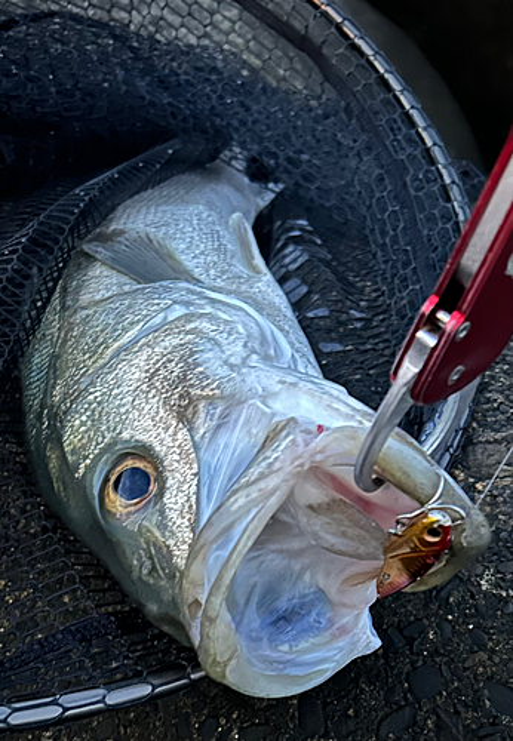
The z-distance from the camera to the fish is 44.5 cm.
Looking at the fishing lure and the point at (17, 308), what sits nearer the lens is the fishing lure.
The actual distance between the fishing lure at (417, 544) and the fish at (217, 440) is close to 10.4 cm.
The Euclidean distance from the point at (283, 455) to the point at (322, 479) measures 1.6 cm.
